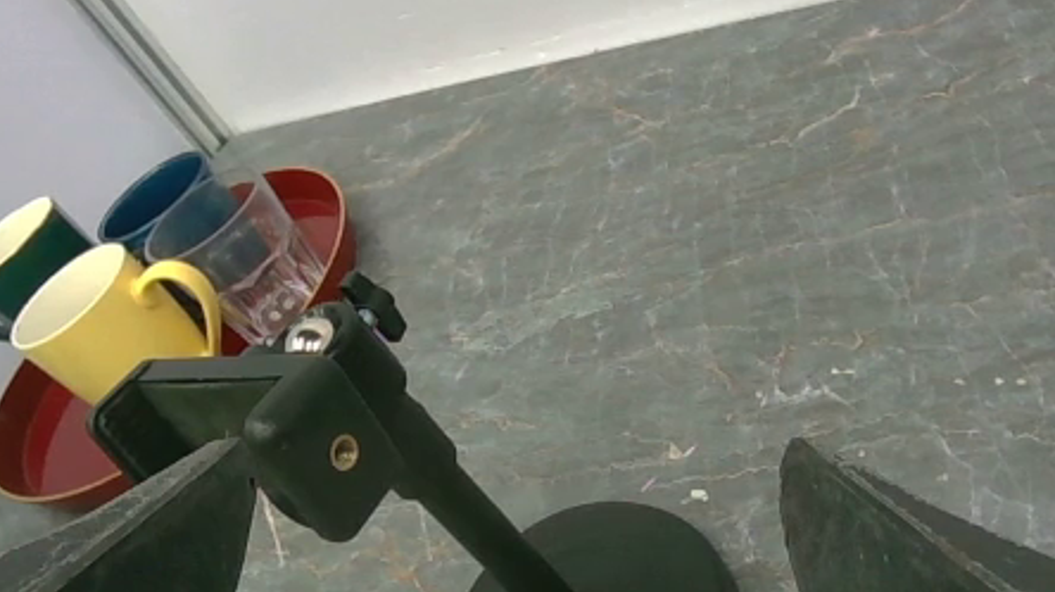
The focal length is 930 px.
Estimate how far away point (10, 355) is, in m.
0.805
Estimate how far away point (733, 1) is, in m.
0.615
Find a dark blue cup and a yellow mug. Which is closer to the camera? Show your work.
Dark blue cup: at (165, 179), depth: about 64.8 cm
Yellow mug: at (100, 319), depth: about 50.3 cm
Depths: 50.3 < 64.8
Closer: yellow mug
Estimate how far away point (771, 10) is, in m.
0.586
